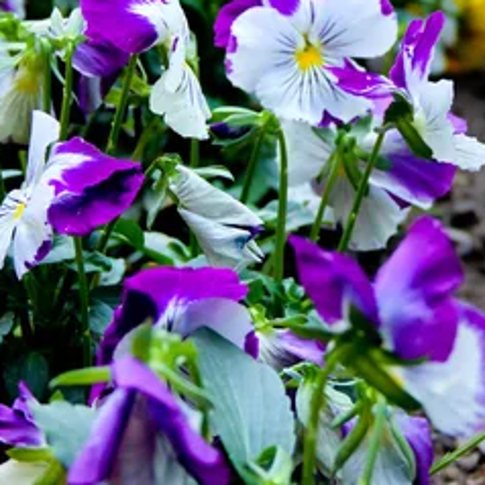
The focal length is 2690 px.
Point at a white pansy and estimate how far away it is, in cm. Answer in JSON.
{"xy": [217, 221], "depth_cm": 76.0}
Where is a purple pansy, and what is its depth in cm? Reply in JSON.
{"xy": [418, 325], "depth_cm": 66.0}
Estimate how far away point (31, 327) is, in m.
0.807
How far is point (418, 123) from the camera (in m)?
0.747
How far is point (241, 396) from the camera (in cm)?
70.2
